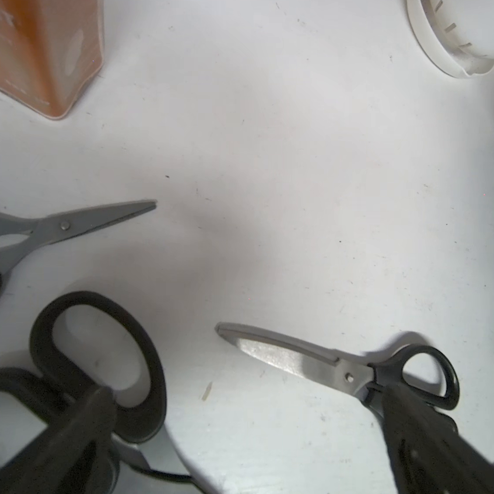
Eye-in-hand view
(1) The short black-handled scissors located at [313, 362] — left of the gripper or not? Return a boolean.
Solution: False
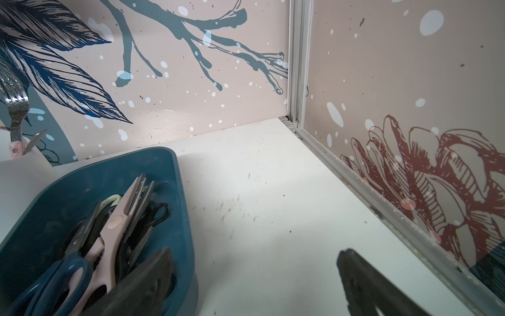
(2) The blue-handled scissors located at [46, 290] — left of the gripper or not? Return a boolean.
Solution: True
